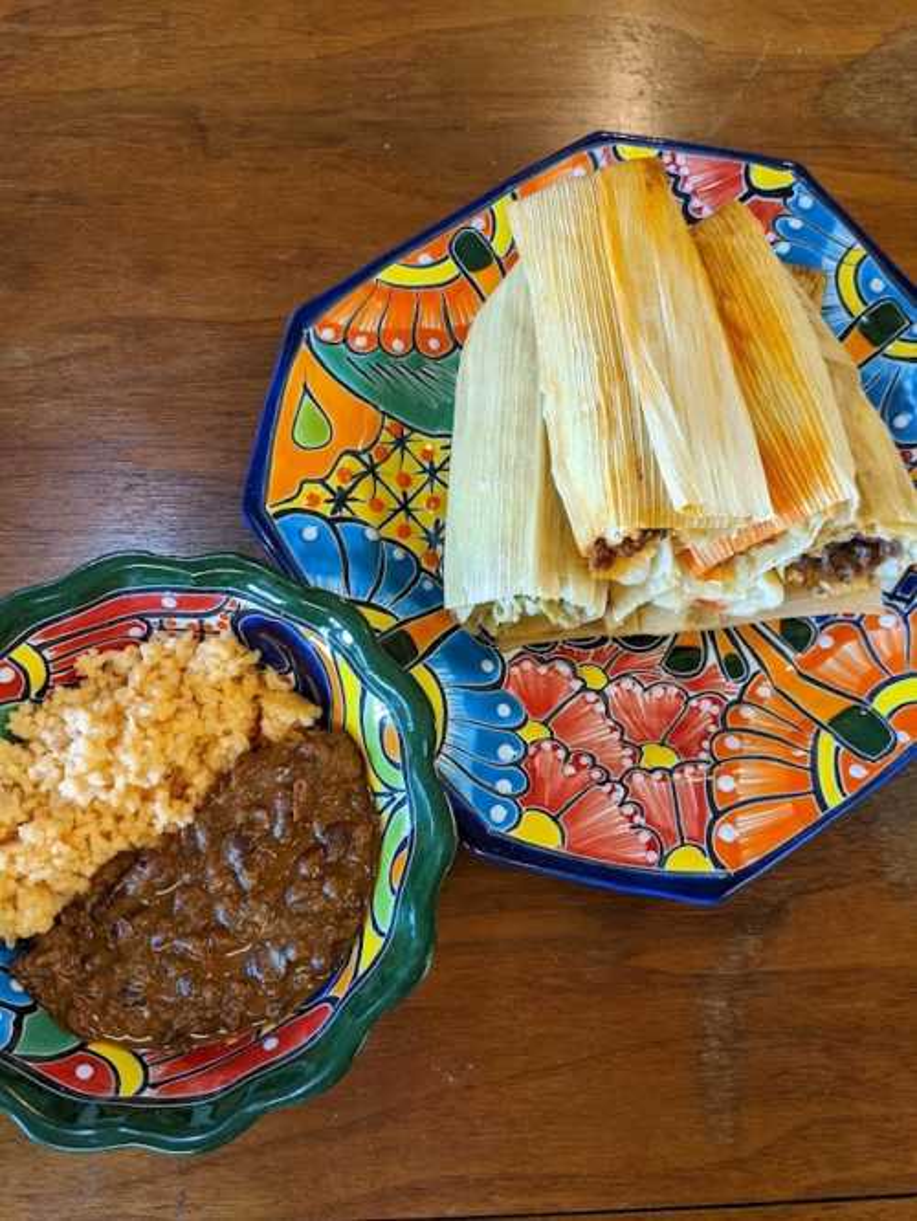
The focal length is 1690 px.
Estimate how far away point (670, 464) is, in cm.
63.2
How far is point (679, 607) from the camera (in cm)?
67.7
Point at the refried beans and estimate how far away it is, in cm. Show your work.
Pixel: (219, 906)
Opposite edges: (65, 1027), (365, 792)
Size in pixels = √((365 − 65)² + (1027 − 792)²) = 381 px
Real size ≈ 13.3 cm
Distance from the camera = focal length × real size / size in pixels = 1690 × 13.3 / 381 = 59.0 cm
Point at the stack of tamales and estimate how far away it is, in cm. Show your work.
Pixel: (662, 431)
Opposite edges: (512, 204), (806, 611)
Size in pixels = √((806 − 512)² + (611 − 204)²) = 502 px
Real size ≈ 19.6 cm
Distance from the camera = focal length × real size / size in pixels = 1690 × 19.6 / 502 = 66.0 cm
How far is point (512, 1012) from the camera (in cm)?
66.7
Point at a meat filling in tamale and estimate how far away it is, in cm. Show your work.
Pixel: (840, 563)
Opposite edges: (785, 580), (899, 545)
Size in pixels = √((899 − 785)² + (580 − 545)²) = 119 px
Real size ≈ 4.8 cm
Distance from the camera = focal length × real size / size in pixels = 1690 × 4.8 / 119 = 68.2 cm
